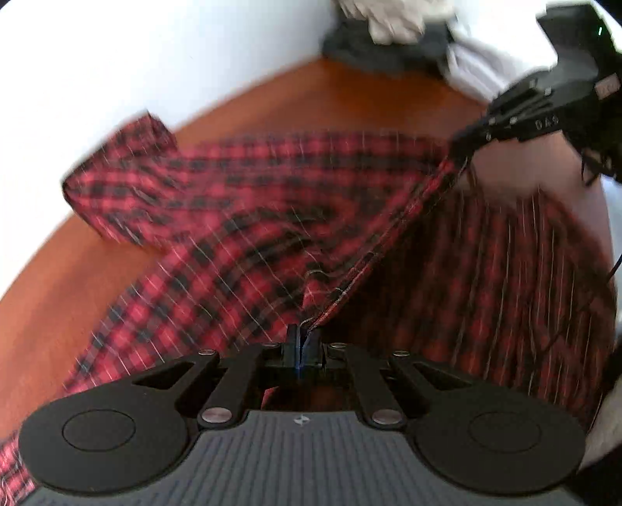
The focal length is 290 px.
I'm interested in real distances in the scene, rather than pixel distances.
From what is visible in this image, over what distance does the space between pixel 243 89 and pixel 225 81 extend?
4.9 cm

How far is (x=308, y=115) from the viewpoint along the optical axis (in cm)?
41.8

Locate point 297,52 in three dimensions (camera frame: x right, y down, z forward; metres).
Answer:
(-0.032, -0.450, 0.521)

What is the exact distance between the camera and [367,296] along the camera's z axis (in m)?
0.234

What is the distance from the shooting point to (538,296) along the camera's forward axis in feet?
0.719

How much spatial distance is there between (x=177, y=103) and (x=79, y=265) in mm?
297

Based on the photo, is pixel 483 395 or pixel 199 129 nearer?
pixel 483 395

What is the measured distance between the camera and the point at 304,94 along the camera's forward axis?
0.459 metres

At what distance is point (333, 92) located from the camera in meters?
0.458

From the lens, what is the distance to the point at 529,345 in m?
0.200

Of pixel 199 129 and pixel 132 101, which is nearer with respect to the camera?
pixel 132 101

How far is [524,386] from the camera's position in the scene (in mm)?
183

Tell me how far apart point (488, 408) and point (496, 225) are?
276 mm

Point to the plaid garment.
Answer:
[241,217]

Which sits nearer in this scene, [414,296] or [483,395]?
[483,395]

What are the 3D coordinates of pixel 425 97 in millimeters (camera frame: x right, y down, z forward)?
(207, -296, 445)

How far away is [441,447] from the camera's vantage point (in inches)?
1.76

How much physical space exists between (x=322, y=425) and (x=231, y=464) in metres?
0.021
